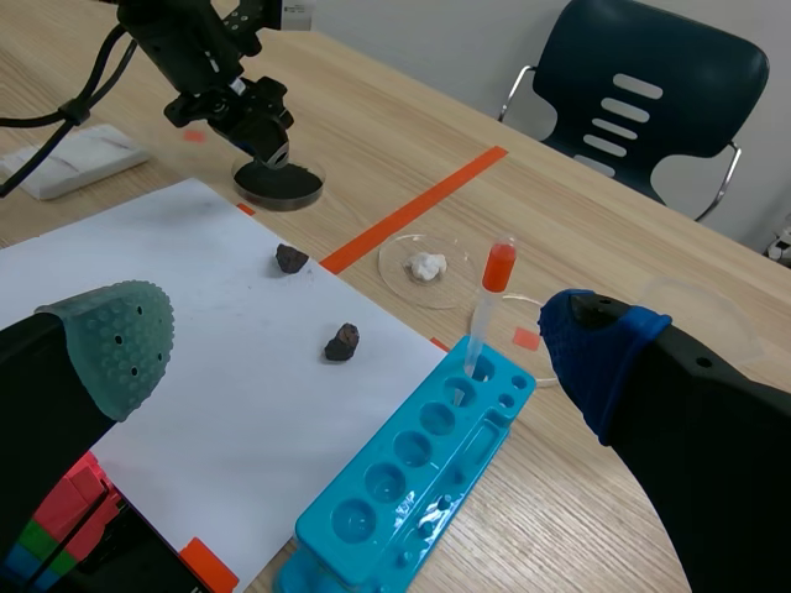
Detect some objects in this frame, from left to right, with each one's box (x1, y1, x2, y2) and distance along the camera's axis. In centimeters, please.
1. white paper sheet: [0, 180, 444, 591]; 32.7 cm
2. clear petri dish: [232, 153, 326, 211]; 47.7 cm
3. blue test tube rack: [274, 337, 535, 593]; 20.6 cm
4. dark rock: [276, 243, 309, 274]; 38.9 cm
5. dark rock: [324, 324, 360, 362]; 33.9 cm
6. clear petri dish: [378, 235, 478, 309]; 42.8 cm
7. white cotton ball: [405, 252, 447, 282]; 41.8 cm
8. test tube: [454, 236, 517, 405]; 21.2 cm
9. clear petri dish: [486, 293, 557, 388]; 40.5 cm
10. black chair: [498, 0, 769, 221]; 111.0 cm
11. clear petri dish: [638, 278, 764, 367]; 46.8 cm

